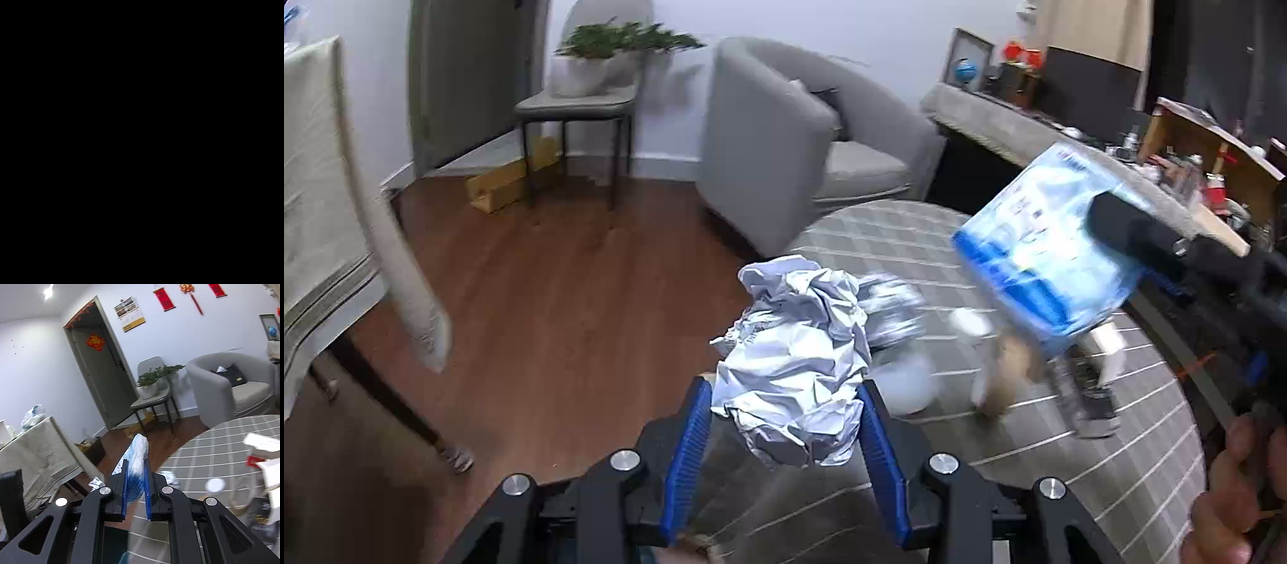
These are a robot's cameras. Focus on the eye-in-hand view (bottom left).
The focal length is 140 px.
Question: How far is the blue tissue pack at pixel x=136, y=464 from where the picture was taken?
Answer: 11 centimeters

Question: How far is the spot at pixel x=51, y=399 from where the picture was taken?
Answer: 169 centimeters

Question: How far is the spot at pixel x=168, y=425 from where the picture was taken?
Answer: 177 centimeters

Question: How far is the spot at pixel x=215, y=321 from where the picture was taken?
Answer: 106 centimeters

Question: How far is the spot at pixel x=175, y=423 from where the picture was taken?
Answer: 173 centimeters

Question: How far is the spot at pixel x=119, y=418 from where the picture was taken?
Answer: 268 centimeters

